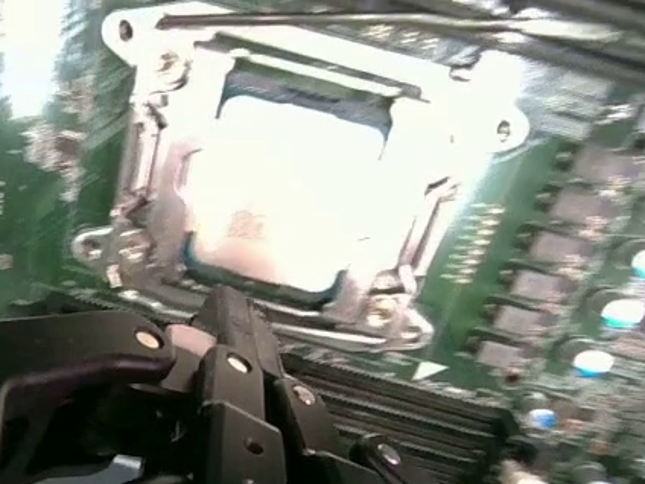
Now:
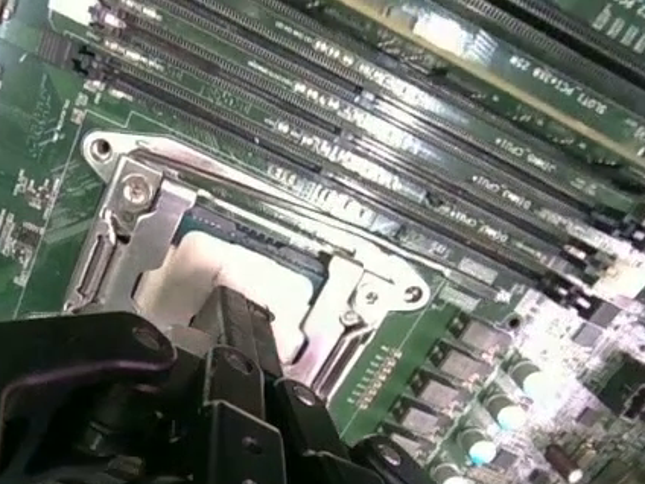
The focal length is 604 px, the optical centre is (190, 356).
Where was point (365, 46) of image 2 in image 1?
out of view
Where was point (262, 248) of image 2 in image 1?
[316, 105]
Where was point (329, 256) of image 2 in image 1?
[391, 100]
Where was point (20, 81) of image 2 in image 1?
out of view
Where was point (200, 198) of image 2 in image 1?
[239, 60]
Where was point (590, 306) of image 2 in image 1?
out of view
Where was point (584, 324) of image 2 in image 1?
out of view
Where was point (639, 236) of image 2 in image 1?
out of view
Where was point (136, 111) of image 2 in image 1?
out of view
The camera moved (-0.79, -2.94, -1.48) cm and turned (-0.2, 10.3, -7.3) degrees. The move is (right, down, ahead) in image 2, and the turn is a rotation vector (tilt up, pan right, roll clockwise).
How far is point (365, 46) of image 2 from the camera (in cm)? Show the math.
Same point in image 1: out of view, so can't triangulate
Depth by eye ≈ 14.4 cm
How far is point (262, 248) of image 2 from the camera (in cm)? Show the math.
Same point in image 1: (316, 105)
Lens distortion: small
With the camera's turn undone = (316, 105) rotated by (0.2, -10.3, 7.3) degrees = (236, 120)
Parallax in y = 120 - 248 = -128 px
Pixels from centre = 120 - 356 = -236 px
Depth = (focal length · move down - pixels from centre · move ahead) / parallax = (604 · (-2.94) - (-236) · (-1.48)) / (-128) = (-1775.76 - 349.28) / (-128) = -2125.04 / (-128) = 16.6 cm
